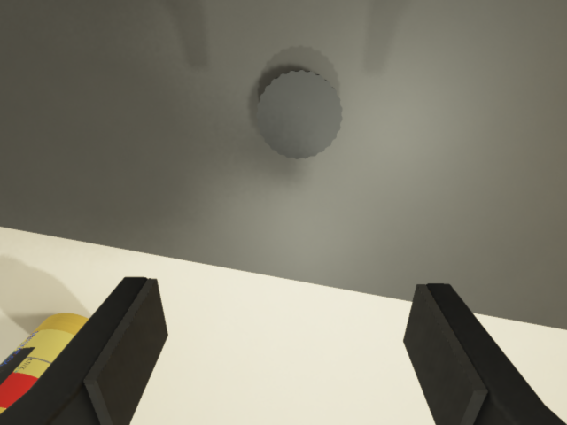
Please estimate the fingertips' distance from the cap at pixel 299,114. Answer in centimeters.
Approx. 9.1 cm

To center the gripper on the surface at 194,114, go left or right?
Left

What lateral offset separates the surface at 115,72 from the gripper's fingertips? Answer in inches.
Left by 3.2 in

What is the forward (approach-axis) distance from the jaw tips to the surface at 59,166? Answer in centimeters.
Approx. 10.2 cm

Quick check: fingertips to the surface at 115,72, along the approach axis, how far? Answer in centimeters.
Approx. 10.2 cm

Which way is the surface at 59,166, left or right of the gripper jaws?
Left

